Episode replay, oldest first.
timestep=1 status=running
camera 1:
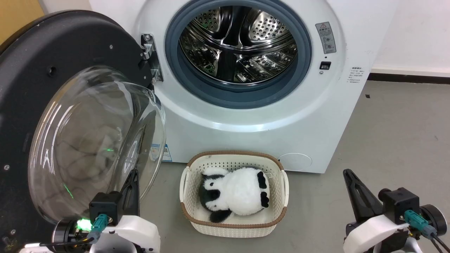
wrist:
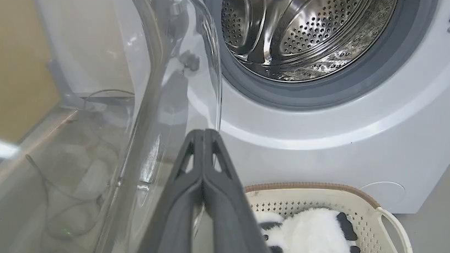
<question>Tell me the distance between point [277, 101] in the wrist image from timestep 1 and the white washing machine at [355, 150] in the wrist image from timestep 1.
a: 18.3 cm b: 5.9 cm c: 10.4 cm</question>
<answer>a</answer>
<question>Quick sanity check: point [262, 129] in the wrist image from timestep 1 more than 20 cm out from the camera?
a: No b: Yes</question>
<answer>b</answer>
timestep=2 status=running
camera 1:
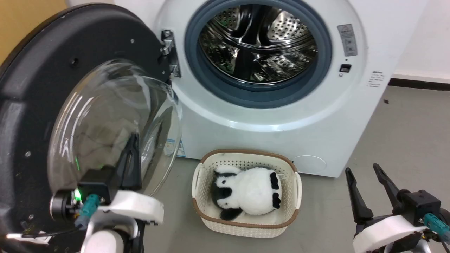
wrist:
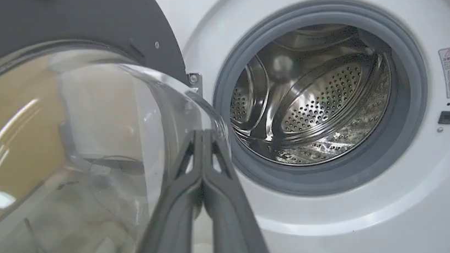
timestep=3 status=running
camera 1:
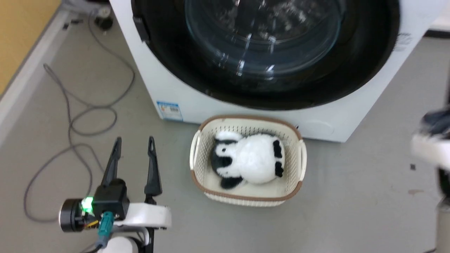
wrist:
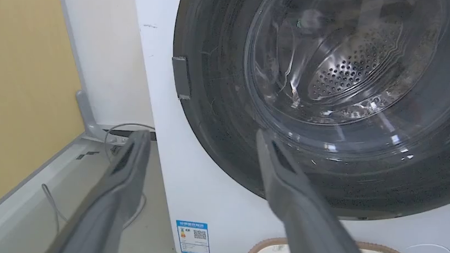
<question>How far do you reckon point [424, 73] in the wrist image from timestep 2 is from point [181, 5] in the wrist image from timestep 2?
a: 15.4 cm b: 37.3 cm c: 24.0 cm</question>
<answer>b</answer>
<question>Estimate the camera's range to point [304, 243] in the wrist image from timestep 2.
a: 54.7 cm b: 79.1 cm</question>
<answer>a</answer>
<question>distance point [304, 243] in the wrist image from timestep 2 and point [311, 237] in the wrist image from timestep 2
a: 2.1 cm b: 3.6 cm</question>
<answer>a</answer>
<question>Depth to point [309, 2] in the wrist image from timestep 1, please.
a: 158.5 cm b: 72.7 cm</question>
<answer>b</answer>
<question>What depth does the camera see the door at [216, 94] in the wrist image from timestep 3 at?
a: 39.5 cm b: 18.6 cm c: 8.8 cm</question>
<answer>a</answer>
